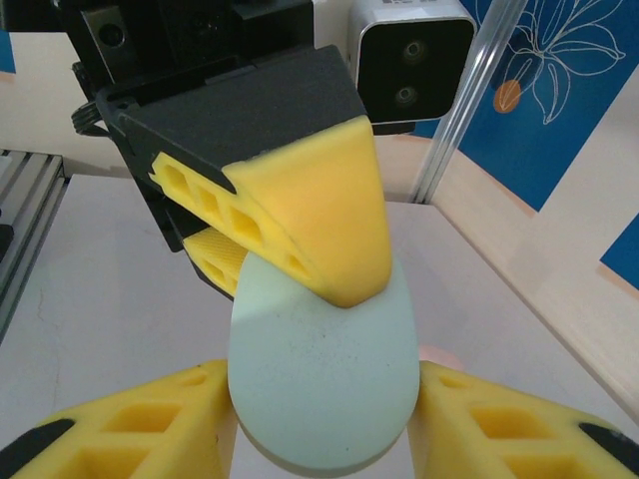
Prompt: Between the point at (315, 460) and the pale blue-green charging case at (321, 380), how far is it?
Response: 1.4 centimetres

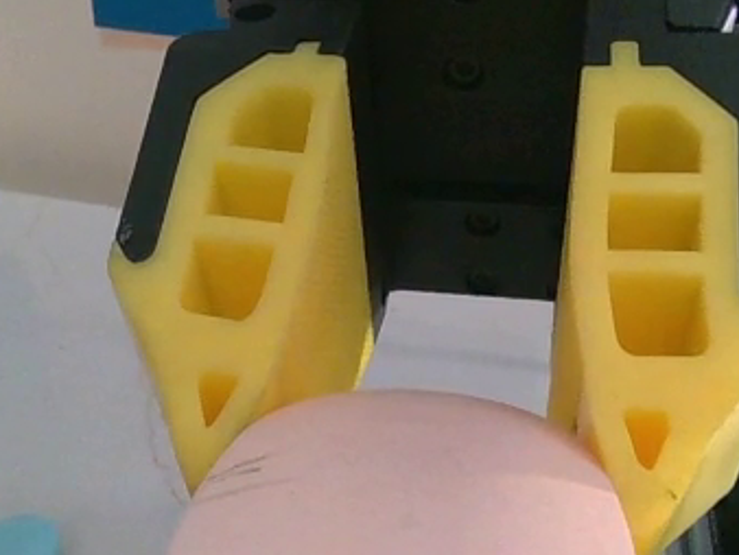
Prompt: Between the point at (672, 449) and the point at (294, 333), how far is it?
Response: 4.5 centimetres

